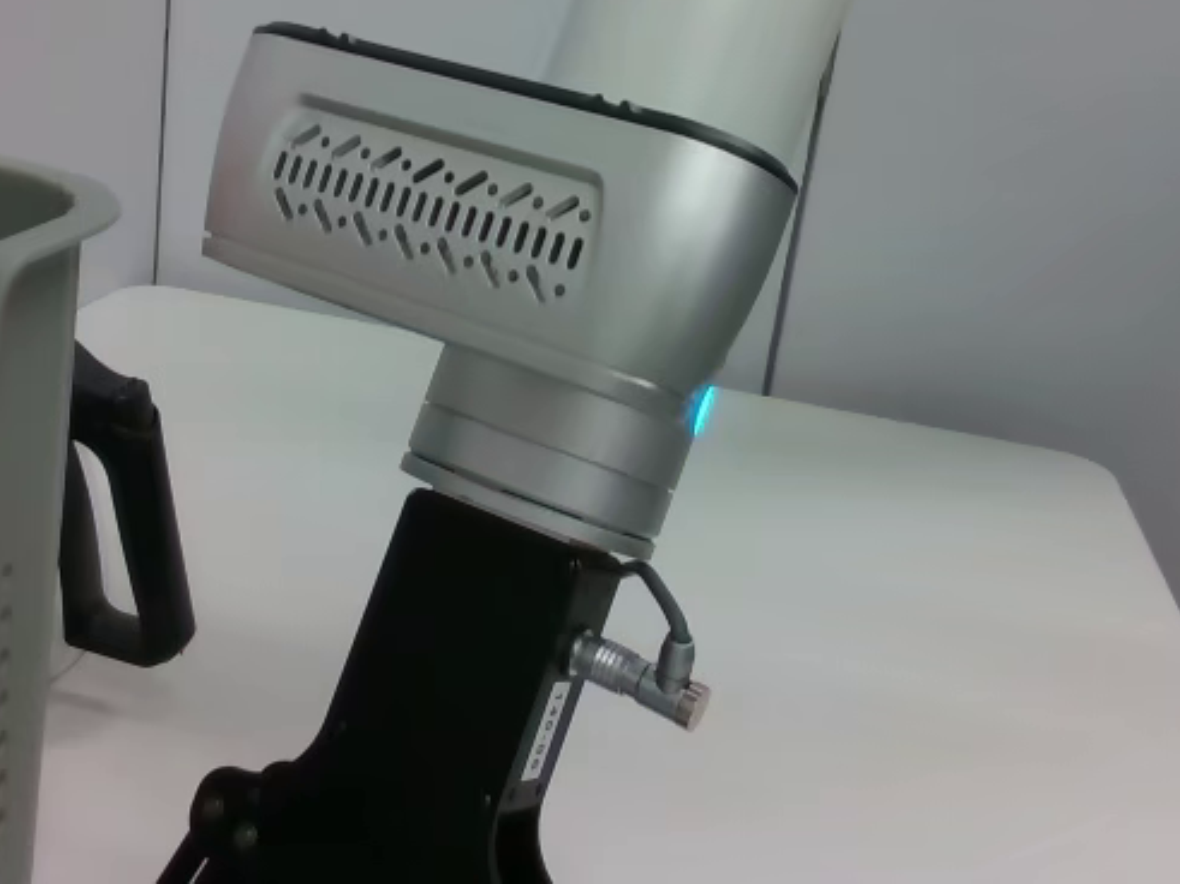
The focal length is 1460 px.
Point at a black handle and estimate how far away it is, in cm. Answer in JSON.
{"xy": [114, 416], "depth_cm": 43.7}
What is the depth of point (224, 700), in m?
0.485
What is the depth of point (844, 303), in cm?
84.1
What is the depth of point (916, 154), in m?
0.812
